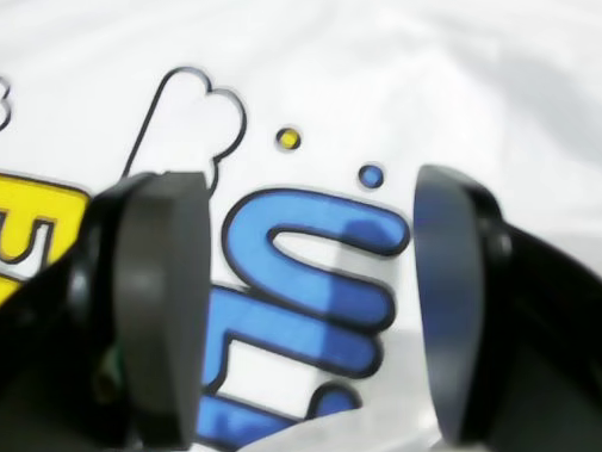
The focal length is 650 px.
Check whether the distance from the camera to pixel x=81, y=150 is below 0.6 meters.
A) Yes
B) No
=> A
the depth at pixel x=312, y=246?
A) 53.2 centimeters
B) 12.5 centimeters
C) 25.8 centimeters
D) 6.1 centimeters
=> C
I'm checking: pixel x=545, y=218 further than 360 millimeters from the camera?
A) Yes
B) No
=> B
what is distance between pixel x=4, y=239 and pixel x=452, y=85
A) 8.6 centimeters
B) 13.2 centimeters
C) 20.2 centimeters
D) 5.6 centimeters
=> C
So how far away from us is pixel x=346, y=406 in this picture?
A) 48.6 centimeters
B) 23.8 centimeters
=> B
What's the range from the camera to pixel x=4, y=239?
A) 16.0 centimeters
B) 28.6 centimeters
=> B
